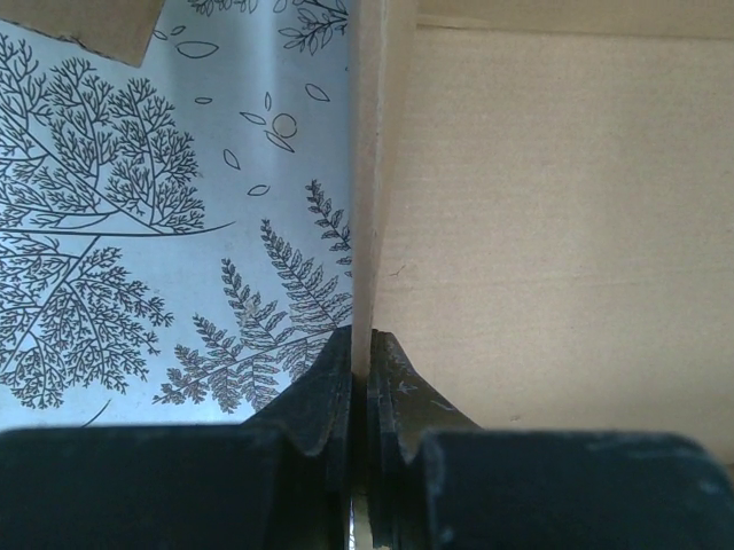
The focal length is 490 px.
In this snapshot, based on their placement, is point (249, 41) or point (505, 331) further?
point (505, 331)

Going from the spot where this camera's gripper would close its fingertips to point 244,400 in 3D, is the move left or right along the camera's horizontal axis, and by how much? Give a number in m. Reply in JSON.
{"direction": "left", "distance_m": 0.043}

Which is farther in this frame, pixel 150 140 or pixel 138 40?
pixel 150 140

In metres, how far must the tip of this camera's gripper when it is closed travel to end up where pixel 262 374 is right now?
0.04

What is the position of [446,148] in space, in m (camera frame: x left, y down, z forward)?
(-0.026, -0.042, 0.163)

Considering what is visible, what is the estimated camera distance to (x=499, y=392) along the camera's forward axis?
0.20 metres

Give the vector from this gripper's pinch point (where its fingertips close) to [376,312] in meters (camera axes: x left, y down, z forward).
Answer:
(-0.003, -0.007, 0.026)

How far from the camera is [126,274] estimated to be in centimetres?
15.3

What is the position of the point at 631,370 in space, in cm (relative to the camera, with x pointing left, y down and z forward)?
(-11.2, 4.0, 20.5)

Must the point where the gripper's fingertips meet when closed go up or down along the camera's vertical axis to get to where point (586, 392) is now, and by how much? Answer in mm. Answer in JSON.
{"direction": "down", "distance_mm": 29}

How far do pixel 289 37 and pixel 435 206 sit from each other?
70 millimetres

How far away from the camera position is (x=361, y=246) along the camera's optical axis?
0.11 meters

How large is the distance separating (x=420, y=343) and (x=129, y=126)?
118 mm

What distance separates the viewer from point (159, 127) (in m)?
0.14

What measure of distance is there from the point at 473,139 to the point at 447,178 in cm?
1.5

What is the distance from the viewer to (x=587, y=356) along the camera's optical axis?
199mm

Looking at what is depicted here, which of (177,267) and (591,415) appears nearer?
(177,267)

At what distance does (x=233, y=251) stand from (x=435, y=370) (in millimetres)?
86

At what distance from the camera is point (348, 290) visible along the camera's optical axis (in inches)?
6.72

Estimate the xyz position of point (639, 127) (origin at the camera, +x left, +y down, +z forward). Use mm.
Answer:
(-97, -53, 174)

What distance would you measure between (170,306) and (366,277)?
80mm

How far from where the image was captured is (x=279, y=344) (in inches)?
6.68

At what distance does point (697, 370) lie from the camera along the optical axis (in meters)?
0.21

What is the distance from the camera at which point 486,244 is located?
0.18m

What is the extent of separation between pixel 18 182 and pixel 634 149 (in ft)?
0.66

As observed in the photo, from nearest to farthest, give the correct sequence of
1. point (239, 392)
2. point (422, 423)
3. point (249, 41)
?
point (422, 423) → point (249, 41) → point (239, 392)

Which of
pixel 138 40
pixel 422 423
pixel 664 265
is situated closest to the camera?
pixel 422 423
